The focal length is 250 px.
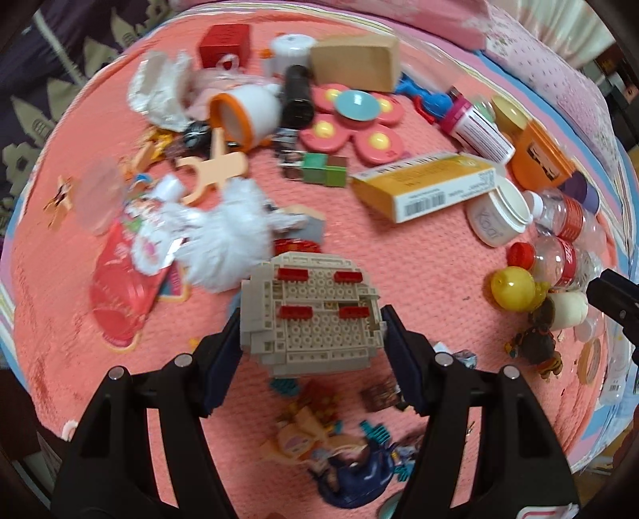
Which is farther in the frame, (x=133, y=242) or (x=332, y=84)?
(x=332, y=84)

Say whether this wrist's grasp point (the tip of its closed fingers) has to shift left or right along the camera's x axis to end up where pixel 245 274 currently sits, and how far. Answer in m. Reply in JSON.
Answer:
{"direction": "left", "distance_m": 0.047}

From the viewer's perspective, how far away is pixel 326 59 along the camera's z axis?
0.211 metres

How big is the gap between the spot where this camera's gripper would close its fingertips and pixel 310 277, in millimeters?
37

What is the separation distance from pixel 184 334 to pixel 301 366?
13.1cm

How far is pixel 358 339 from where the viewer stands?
0.308ft

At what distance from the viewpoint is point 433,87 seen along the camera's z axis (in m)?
0.255

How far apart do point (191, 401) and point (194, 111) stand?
26.0 cm

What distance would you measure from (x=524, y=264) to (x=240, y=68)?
38.2cm

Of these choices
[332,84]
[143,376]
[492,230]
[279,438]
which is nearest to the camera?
[143,376]

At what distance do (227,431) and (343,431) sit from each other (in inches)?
3.58

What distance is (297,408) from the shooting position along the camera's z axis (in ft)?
0.507

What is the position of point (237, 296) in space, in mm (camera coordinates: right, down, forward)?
(-60, 32, 180)

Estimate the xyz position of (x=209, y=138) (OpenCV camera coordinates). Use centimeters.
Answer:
(-9.8, -10.5, 19.3)

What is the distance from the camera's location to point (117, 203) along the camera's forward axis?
0.581 feet

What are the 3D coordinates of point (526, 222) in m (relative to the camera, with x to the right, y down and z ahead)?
(0.200, -0.029, 0.170)

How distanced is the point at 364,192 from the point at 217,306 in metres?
0.149

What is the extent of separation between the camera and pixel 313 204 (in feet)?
0.701

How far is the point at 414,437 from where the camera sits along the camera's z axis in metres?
0.156

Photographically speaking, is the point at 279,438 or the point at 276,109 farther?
the point at 276,109

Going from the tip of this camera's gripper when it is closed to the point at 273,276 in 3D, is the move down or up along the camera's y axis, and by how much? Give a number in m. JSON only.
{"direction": "up", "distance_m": 0.026}

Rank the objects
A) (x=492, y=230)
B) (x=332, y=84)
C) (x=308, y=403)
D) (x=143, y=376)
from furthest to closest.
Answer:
(x=332, y=84), (x=492, y=230), (x=308, y=403), (x=143, y=376)

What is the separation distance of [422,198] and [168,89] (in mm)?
258

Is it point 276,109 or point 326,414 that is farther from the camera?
point 276,109

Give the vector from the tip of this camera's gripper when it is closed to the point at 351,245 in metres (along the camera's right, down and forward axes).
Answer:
(0.030, -0.041, 0.073)

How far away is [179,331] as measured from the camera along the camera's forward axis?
0.167m

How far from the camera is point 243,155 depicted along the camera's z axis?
19.0 cm
